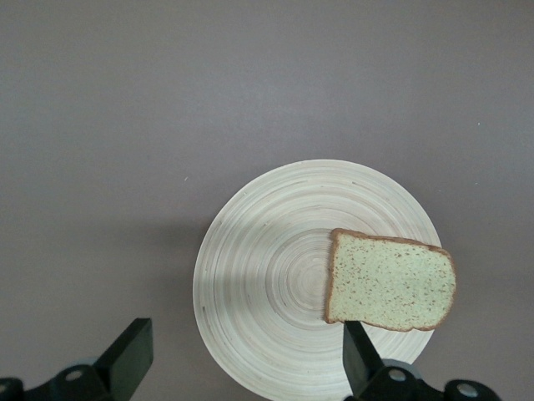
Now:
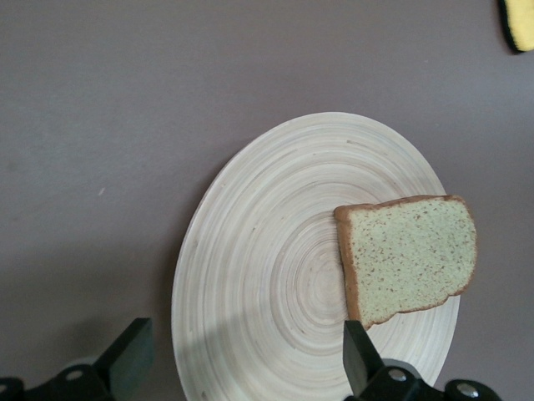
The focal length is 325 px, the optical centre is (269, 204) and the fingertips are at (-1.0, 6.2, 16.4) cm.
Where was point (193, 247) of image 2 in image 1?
[218, 224]
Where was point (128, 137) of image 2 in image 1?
[208, 150]
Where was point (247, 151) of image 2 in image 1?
[266, 175]
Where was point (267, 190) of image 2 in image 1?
[279, 202]
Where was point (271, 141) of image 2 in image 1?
[286, 172]
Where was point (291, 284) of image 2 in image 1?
[285, 269]
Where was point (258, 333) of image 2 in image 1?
[251, 291]
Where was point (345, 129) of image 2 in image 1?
[351, 174]
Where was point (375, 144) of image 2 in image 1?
[378, 189]
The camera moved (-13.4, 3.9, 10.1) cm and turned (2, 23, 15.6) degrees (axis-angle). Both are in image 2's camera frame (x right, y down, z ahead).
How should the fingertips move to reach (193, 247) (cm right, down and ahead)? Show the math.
In image 1: (218, 224)
Lens distortion: small
Corrected for the turn = (218, 224) rotated by (-2, -23, -15.6) degrees = (79, 274)
Shift in x = 79 - 193 = -114 px
Pixels from centre = 79 - 269 = -190 px
Depth = (focal length · move right - pixels from centre · move ahead) / shift = (325 · (-13.4) - (-190) · 10.1) / (-114) = (-4355 - (-1919)) / (-114) = -2436 / (-114) = 21.4 cm
Right of the camera = (x - centre x) · depth / focal length = (193 - 269) · 21.4 / 325 = -5.0 cm
Down from the camera = (y - centre y) · depth / focal length = (247 - 204) · 21.4 / 325 = 2.8 cm
Offset = (right, down, depth) - fingertips = (-5.0, 2.8, 21.4) - (-1.0, 6.2, 16.4) = (-4.0, -3.4, 5.0) cm
Between the fingers? no
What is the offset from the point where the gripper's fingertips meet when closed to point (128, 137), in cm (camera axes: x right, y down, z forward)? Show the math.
In image 1: (208, 150)
Lens distortion: small
Corrected for the turn = (208, 150) rotated by (-2, -23, -15.6) degrees = (41, 194)
Shift in x = 41 - 128 = -87 px
Pixels from centre = 41 - 269 = -228 px
Depth = (focal length · move right - pixels from centre · move ahead) / shift = (325 · (-13.4) - (-228) · 10.1) / (-87) = (-4355 - (-2302.8)) / (-87) = -2052.2 / (-87) = 23.6 cm
Right of the camera = (x - centre x) · depth / focal length = (128 - 269) · 23.6 / 325 = -10.2 cm
Down from the camera = (y - centre y) · depth / focal length = (137 - 204) · 23.6 / 325 = -4.9 cm
Offset = (right, down, depth) - fingertips = (-10.2, -4.9, 23.6) - (-1.0, 6.2, 16.4) = (-9.2, -11.1, 7.2) cm
Between the fingers? no
